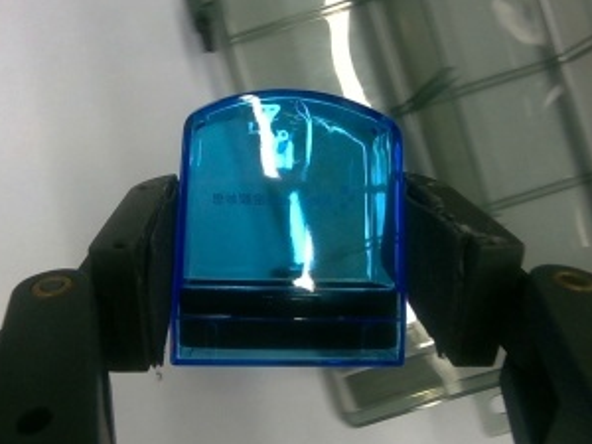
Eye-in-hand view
the small blue case near (x=291, y=227) ↔ point (x=360, y=168) distance: 2 centimetres.
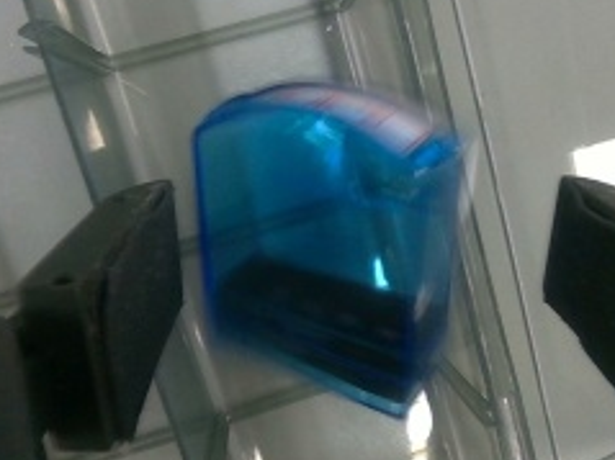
point (x=358, y=332) ↔ the small blue plastic case near (x=328, y=258) distance: 2 centimetres.
